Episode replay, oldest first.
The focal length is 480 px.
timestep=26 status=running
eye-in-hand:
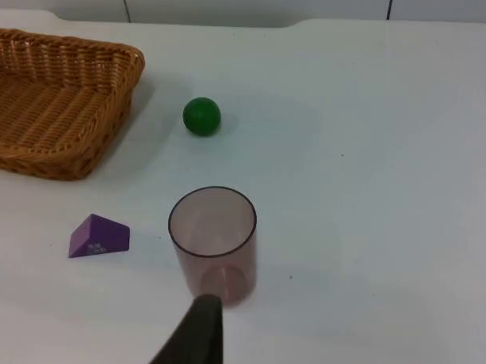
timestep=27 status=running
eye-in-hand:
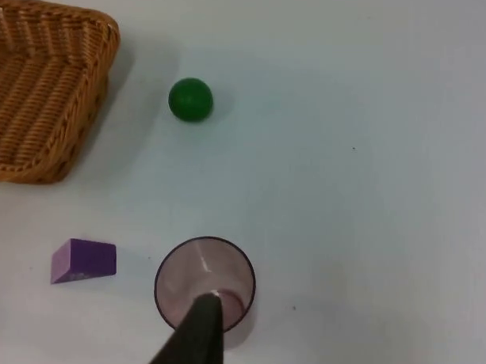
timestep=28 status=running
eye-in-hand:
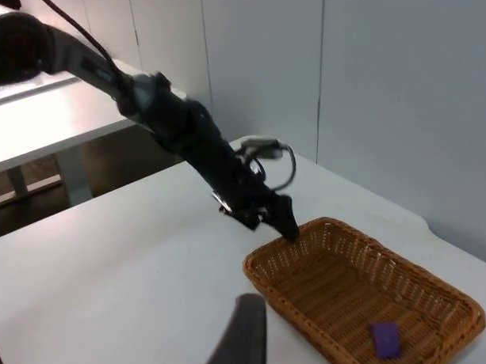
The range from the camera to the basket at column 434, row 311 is 26 in.
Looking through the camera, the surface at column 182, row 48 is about 53 in away.
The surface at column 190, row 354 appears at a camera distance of 26 in.
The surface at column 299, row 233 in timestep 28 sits 30 in from the camera.
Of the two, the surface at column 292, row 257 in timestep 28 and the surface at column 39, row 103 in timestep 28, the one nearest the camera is the surface at column 292, row 257 in timestep 28.
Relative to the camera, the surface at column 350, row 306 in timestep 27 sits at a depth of 16 in.
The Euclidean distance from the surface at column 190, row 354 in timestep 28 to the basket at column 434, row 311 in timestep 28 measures 13 in.
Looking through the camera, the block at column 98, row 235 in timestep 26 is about 18 in away.
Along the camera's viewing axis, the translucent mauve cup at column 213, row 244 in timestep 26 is 17 in out.
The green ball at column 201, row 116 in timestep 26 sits 22 in from the camera.
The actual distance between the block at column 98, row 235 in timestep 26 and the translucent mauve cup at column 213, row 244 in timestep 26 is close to 4 in.
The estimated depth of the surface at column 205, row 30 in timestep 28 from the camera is 49 in.
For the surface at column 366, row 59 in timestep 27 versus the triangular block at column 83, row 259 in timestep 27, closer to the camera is the triangular block at column 83, row 259 in timestep 27.
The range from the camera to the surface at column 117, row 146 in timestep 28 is 67 in.
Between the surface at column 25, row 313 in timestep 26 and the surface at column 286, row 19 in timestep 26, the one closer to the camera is the surface at column 25, row 313 in timestep 26.
